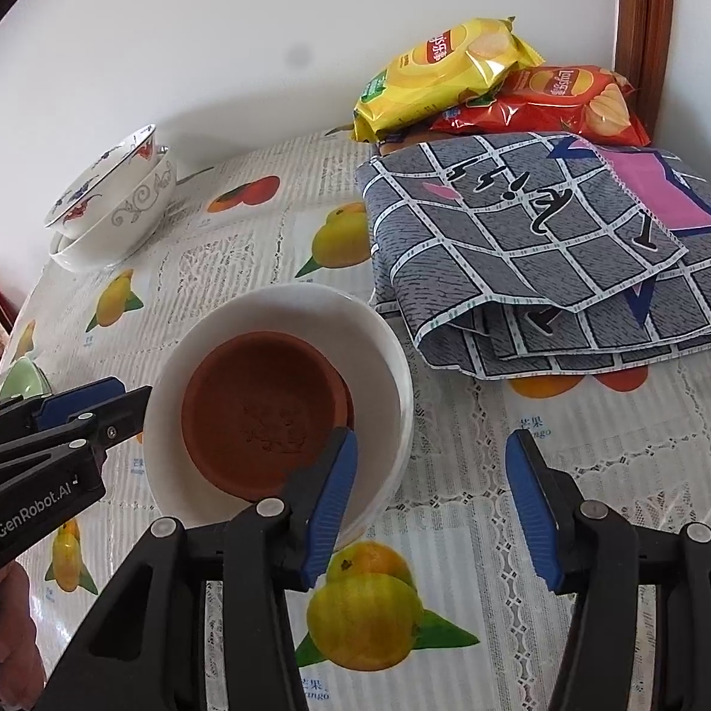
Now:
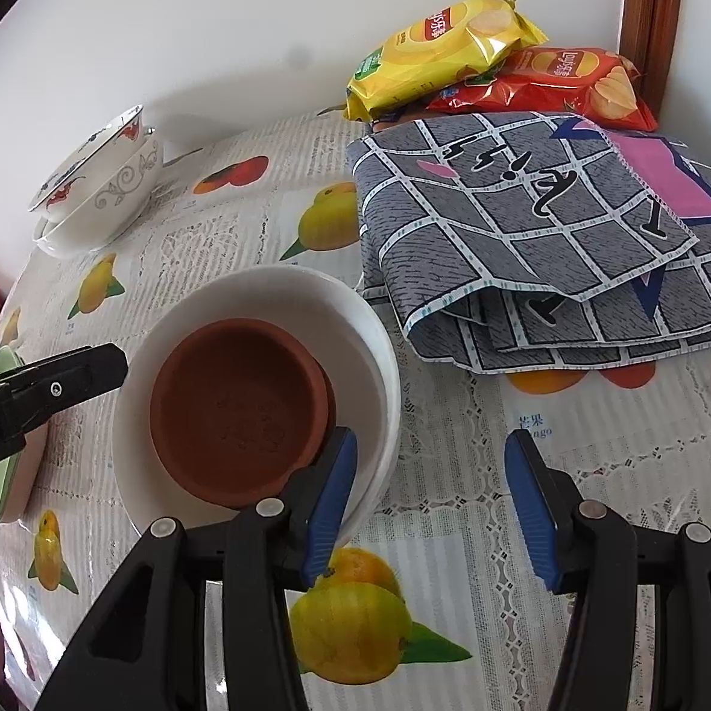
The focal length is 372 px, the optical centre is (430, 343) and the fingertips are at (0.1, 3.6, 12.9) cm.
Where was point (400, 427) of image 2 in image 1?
[412, 429]
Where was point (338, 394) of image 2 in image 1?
[354, 400]
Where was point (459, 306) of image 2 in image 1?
[463, 319]
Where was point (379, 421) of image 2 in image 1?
[392, 424]
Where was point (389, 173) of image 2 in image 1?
[398, 197]
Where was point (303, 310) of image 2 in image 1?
[322, 324]
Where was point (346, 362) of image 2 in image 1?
[362, 370]
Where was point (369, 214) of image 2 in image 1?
[381, 235]
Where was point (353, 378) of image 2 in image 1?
[369, 385]
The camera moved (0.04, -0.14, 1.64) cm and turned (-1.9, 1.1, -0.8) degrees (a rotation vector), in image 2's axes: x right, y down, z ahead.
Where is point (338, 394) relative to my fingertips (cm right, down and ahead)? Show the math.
Same point in image 1: (354, 400)
Lens distortion: small
Without the rotation = (354, 400) rotated by (1.9, -1.1, 0.8) degrees = (346, 387)
Disparity in x = 346 - 338 = 8 px, too small to triangulate
Depth by eye ≈ 13.7 cm
Right of the camera = (x - centre x) * depth / focal length = (338 - 430) * 13.7 / 372 = -3.4 cm
Down from the camera = (y - centre y) * depth / focal length = (394 - 343) * 13.7 / 372 = 1.9 cm
Offset = (right, down, depth) - fingertips = (-3.4, 1.9, 13.7) - (0.1, 3.6, 12.9) = (-3.5, -1.7, 0.8) cm
If I closed now, would that point be between the fingertips? maybe
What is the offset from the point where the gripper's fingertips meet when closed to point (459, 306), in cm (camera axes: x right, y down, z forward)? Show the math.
Same point in image 1: (463, 319)
Lens distortion: small
Without the rotation = (463, 319) rotated by (1.9, -1.1, 0.8) degrees = (456, 307)
Disparity in x = 456 - 459 = -3 px, too small to triangulate
Depth by eye ≈ 16.4 cm
Right of the camera = (x - centre x) * depth / focal length = (459 - 430) * 16.4 / 372 = 1.3 cm
Down from the camera = (y - centre y) * depth / focal length = (306 - 343) * 16.4 / 372 = -1.6 cm
Offset = (right, down, depth) - fingertips = (1.3, -1.6, 16.4) - (0.1, 3.6, 12.9) = (1.2, -5.2, 3.5) cm
If I closed now, would that point be between the fingertips? no
